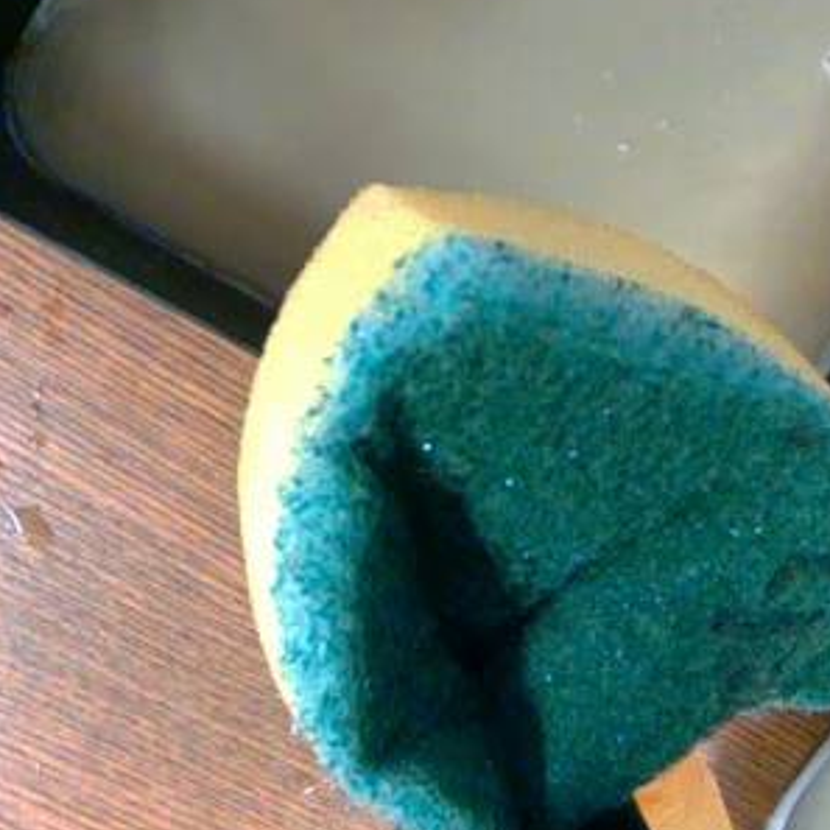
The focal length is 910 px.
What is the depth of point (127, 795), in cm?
20.1
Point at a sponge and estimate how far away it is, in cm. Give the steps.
Position in the image: (593, 546)
Endpoints: (254, 608), (821, 377)
Span in the image = sqrt((821 - 254)^2 + (608 - 377)^2) = 612 px
Real span: about 4.6 cm
Distance from the camera = focal length * real span / span in the image = 910 * 4.6 / 612 = 6.8 cm
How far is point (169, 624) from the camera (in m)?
0.198
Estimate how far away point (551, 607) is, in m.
0.073
